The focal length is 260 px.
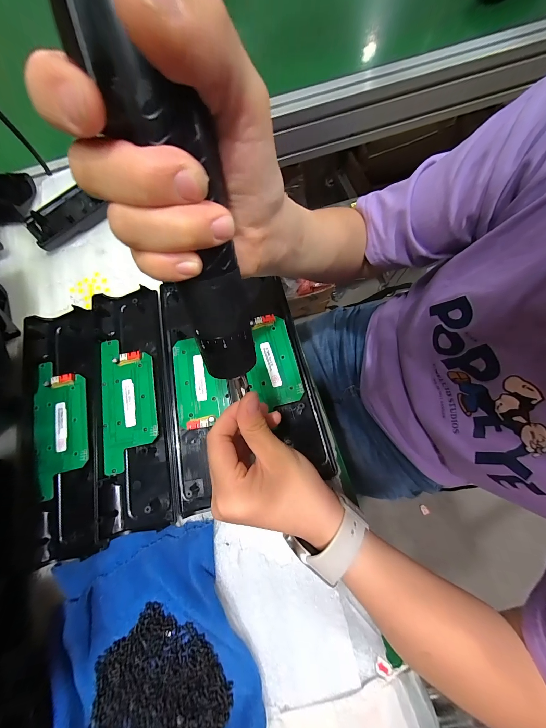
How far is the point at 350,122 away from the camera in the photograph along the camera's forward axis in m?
0.42

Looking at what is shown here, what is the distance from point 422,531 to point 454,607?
894 mm

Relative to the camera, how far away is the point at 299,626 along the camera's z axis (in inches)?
8.89

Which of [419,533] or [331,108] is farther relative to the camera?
[419,533]

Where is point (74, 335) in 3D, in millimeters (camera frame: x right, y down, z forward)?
(-225, -33, 299)

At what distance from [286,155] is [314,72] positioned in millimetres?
446

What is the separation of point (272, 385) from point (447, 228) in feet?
0.69

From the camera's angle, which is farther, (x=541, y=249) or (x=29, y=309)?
(x=29, y=309)

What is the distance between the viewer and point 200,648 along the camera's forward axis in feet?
0.72

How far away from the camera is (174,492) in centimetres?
25.5

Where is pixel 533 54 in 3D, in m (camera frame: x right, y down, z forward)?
(0.398, -0.473, 0.405)

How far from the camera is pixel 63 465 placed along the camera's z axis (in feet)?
0.84

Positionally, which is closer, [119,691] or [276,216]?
[276,216]

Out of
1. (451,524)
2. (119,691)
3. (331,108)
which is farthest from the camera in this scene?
(451,524)

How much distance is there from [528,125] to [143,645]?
480 millimetres

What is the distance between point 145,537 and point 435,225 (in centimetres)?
38.7

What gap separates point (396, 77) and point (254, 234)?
47.0cm

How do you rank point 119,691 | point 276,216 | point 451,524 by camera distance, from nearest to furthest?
point 276,216
point 119,691
point 451,524

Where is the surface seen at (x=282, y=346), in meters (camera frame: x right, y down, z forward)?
(0.010, -0.019, 0.284)

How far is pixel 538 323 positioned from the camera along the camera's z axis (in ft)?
0.62

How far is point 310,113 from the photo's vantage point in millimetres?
396

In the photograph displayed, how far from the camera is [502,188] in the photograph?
19.0cm

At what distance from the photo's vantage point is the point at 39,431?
0.27 metres
